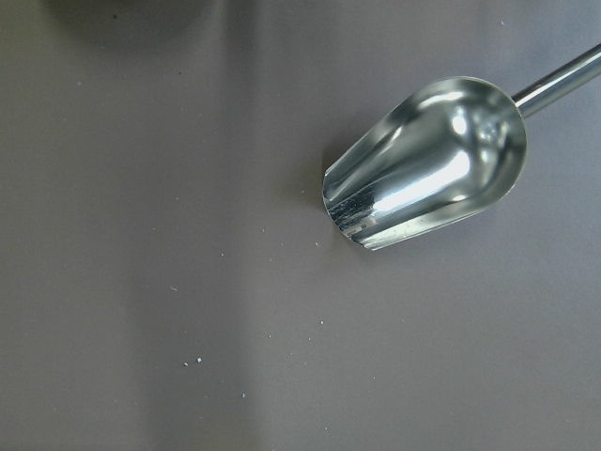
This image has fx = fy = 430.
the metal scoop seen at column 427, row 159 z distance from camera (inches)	12.6
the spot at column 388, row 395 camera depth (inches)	13.8
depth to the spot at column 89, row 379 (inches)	13.6
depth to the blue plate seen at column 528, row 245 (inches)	blue plate not found
